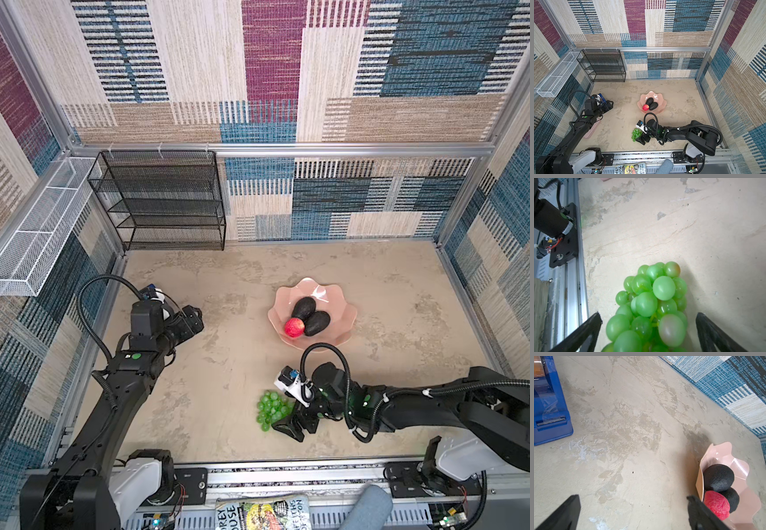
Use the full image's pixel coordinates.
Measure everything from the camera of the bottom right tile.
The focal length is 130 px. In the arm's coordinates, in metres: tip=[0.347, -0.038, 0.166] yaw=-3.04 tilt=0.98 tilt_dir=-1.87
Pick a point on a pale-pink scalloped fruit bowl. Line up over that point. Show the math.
Pale-pink scalloped fruit bowl: at (739, 465)
Spot straight below the gripper: (586, 495)
Gap right in the image ≈ 0.427 m
Gap up in the image ≈ 0.067 m
Image right, in the arm's axes = (cos(yaw), sin(yaw)) = (cos(-3.04), sin(-3.04)) = (-0.995, -0.101)
Image up, in the arm's axes = (-sin(yaw), cos(yaw)) = (0.101, -0.995)
Move = gap right × image right + gap up × image up = 0.427 × (-0.995, -0.101) + 0.067 × (0.101, -0.995) = (-0.418, -0.110) m
Goal = tip + move = (0.347, -0.038) + (-0.418, -0.110) = (-0.071, -0.148) m
Length of the move = √((-0.418)² + (-0.110)²) = 0.432 m
Lined up before the move (within 0.02 m)? 0.432 ≥ 0.02, so no
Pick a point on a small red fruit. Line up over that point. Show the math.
Small red fruit: at (717, 507)
Spot straight below the gripper: (586, 495)
Gap right in the image ≈ 0.259 m
Gap up in the image ≈ -0.027 m
Image right, in the arm's axes = (cos(yaw), sin(yaw)) = (cos(-3.04), sin(-3.04)) = (-0.995, -0.101)
Image up, in the arm's axes = (-sin(yaw), cos(yaw)) = (0.101, -0.995)
Move = gap right × image right + gap up × image up = 0.259 × (-0.995, -0.101) + (-0.027) × (0.101, -0.995) = (-0.260, 0.001) m
Goal = tip + move = (0.347, -0.038) + (-0.260, 0.001) = (0.087, -0.037) m
Length of the move = √((-0.260)² + 0.001²) = 0.260 m
Lined up before the move (within 0.02 m)? 0.260 ≥ 0.02, so no
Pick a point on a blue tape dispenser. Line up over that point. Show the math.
Blue tape dispenser: at (535, 383)
Spot straight below the gripper: (586, 495)
Gap right in the image ≈ -0.097 m
Gap up in the image ≈ 0.134 m
Image right, in the arm's axes = (cos(yaw), sin(yaw)) = (cos(-3.04), sin(-3.04)) = (-0.995, -0.101)
Image up, in the arm's axes = (-sin(yaw), cos(yaw)) = (0.101, -0.995)
Move = gap right × image right + gap up × image up = -0.097 × (-0.995, -0.101) + 0.134 × (0.101, -0.995) = (0.110, -0.124) m
Goal = tip + move = (0.347, -0.038) + (0.110, -0.124) = (0.457, -0.162) m
Length of the move = √(0.110² + (-0.124)²) = 0.166 m
Lined up before the move (within 0.02 m)? 0.166 ≥ 0.02, so no
